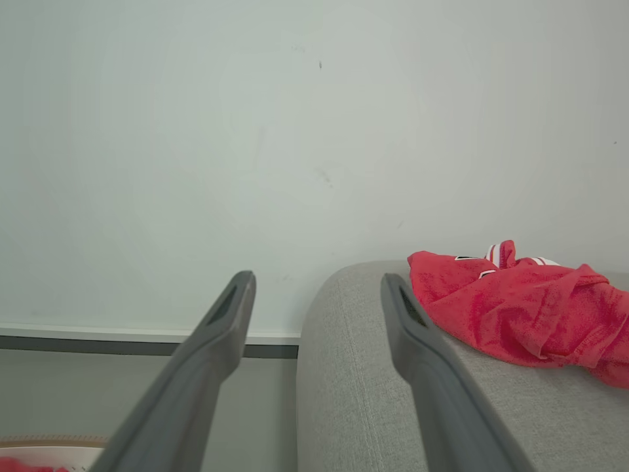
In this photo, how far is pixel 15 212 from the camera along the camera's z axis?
1.790 ft

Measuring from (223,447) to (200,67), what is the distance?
2.025 feet

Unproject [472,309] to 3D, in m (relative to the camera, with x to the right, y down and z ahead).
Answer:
(0.154, 0.072, 0.302)

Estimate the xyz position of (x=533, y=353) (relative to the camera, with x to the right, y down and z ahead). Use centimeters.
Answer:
(18.8, 10.0, 25.7)

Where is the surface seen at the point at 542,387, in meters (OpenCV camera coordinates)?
(0.195, 0.129, 0.251)

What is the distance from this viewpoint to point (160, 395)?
0.197 feet

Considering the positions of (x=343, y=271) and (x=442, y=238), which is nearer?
(x=343, y=271)

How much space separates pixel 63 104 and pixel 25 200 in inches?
7.41

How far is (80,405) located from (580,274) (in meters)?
0.79

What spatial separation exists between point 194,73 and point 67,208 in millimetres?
323

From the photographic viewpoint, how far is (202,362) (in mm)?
70

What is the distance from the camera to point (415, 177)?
56.9 cm

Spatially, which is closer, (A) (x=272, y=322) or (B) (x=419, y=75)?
(B) (x=419, y=75)

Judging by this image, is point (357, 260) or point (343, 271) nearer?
point (343, 271)

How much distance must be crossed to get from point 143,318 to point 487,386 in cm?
64.7

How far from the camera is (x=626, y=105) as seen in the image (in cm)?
53.3

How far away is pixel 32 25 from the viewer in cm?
44.4

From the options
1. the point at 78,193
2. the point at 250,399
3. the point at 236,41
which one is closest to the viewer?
the point at 236,41

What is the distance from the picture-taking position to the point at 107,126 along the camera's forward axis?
1.653 ft

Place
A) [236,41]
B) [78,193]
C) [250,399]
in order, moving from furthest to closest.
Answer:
[250,399], [78,193], [236,41]

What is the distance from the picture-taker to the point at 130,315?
0.65m

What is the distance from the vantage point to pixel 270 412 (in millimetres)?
597

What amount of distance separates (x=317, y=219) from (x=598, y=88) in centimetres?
52.9
